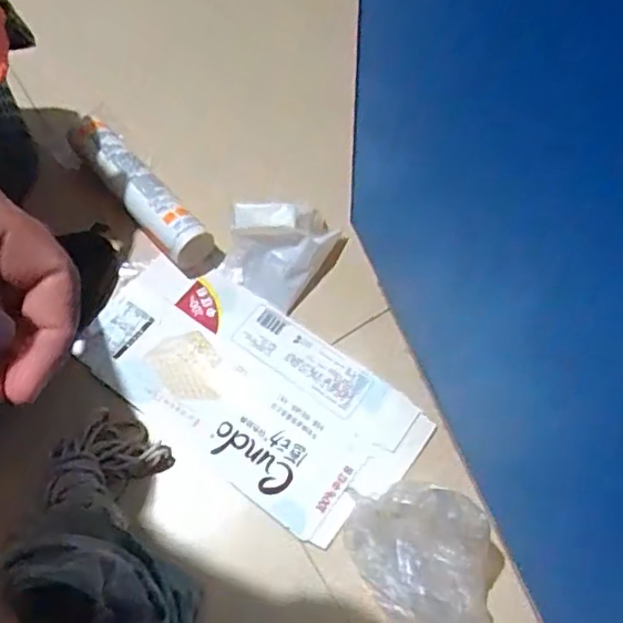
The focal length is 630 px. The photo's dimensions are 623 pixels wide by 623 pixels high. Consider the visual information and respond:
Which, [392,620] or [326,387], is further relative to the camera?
[326,387]

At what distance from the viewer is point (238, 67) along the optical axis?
2.116 ft

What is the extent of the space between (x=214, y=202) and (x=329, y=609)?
0.526 m

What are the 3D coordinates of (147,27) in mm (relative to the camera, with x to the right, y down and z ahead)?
(-177, -307, 680)

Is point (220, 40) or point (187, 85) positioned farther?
point (187, 85)

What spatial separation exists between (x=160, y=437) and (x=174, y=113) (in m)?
0.392

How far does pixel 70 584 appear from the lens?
425 millimetres

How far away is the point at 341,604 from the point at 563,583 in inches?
8.57

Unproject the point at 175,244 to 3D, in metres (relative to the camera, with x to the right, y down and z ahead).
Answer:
(-0.144, -0.071, 0.666)

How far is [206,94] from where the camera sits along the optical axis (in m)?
0.709

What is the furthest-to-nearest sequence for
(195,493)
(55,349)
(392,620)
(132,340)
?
(132,340)
(195,493)
(392,620)
(55,349)

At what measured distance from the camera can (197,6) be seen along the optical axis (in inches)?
23.51

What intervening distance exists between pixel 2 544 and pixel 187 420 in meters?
0.192

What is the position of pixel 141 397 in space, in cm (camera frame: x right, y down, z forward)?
(-16.6, 8.4, 61.5)

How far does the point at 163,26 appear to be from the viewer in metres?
0.662

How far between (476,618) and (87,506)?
0.330 meters

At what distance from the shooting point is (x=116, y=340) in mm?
647

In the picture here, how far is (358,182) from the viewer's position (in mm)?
532

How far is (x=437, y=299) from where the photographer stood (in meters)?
0.566

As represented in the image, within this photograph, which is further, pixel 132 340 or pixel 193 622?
pixel 132 340

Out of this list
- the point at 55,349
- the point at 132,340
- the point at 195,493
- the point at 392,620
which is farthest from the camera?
the point at 132,340

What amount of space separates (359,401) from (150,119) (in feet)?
1.450

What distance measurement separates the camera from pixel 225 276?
678mm
